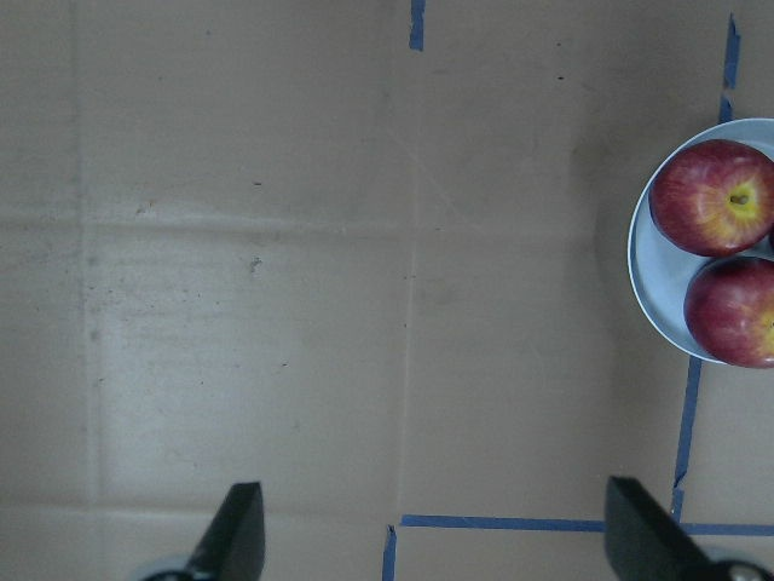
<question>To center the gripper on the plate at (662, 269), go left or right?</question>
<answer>right</answer>
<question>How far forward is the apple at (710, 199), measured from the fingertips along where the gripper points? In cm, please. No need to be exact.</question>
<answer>21</answer>
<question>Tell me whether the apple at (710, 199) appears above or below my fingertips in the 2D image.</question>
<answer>above</answer>
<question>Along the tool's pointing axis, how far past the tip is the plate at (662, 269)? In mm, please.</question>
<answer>277</answer>
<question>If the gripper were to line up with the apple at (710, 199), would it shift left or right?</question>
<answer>right</answer>
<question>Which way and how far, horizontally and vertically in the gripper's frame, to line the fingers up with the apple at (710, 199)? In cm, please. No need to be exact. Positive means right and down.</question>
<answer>[19, -10]</answer>
